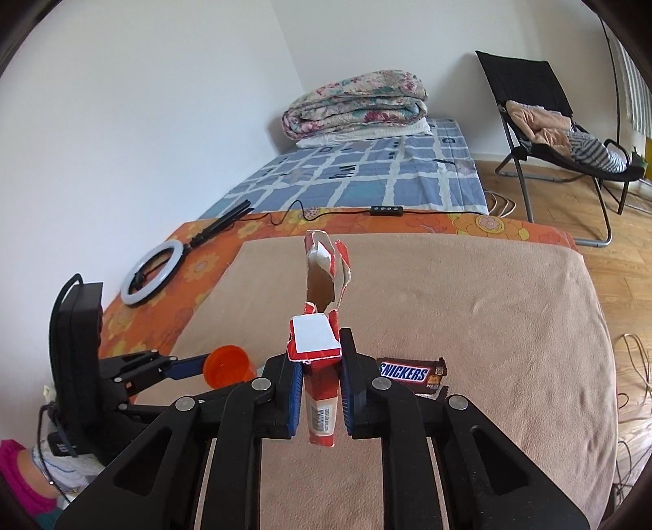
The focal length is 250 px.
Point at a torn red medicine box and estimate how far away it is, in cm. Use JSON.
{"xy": [313, 345], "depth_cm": 9.7}
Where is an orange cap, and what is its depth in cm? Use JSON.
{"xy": [227, 367], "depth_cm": 20.1}
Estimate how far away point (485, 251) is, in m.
0.33
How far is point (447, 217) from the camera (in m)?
0.45
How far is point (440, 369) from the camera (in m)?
0.22
